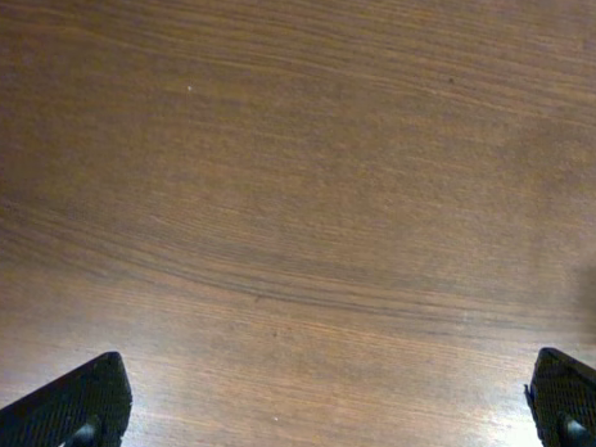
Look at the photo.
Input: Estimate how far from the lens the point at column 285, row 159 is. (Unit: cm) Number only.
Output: 30.4
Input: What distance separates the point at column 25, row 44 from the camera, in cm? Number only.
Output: 31.8
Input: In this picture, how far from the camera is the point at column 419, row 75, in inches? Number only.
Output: 11.4
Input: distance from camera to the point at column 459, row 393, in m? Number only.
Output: 0.305
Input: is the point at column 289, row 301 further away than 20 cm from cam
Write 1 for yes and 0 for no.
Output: 1
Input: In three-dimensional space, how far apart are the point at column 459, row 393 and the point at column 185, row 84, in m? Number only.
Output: 0.306
